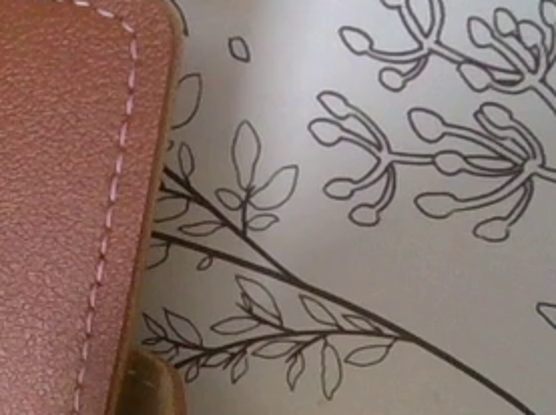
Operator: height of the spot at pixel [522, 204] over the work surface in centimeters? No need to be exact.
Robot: 0 cm
